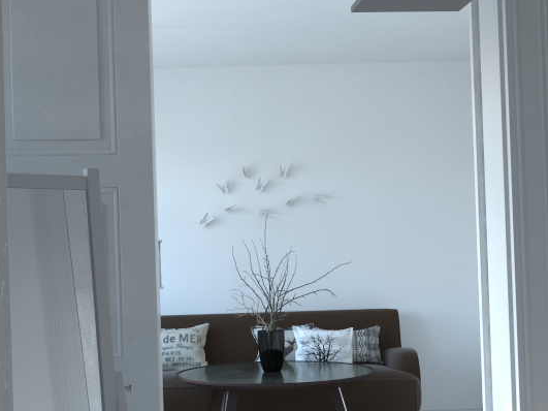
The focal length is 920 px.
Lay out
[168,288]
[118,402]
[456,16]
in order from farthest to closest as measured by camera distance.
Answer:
[168,288], [456,16], [118,402]

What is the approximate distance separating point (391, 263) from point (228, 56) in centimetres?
209

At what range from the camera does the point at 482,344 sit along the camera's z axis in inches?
145

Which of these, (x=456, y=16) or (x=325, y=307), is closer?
(x=456, y=16)

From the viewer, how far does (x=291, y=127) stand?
743 cm

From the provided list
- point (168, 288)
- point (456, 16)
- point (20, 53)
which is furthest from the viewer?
point (168, 288)

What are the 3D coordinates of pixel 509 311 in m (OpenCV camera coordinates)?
(0.86, 0.39, 3.41)

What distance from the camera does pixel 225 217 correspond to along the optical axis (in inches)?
289

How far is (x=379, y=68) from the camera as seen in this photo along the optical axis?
753 cm

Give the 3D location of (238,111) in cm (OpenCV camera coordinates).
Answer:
(-29, -76, 740)

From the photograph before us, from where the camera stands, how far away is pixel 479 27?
3.75m

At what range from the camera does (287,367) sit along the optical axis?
6246 mm

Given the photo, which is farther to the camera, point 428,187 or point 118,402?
point 428,187

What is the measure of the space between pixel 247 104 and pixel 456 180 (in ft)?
5.88

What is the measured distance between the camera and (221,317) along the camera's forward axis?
7048 mm

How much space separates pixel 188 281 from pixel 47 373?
4.80 meters

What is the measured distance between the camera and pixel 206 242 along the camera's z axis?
730 centimetres

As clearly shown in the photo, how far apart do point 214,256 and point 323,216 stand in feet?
3.07

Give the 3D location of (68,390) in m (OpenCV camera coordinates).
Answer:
(-0.57, 0.52, 2.49)

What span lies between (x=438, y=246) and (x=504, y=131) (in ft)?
13.4

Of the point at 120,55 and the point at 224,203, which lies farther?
the point at 224,203

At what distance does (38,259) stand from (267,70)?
5.12 m

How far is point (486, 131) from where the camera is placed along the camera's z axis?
362 centimetres
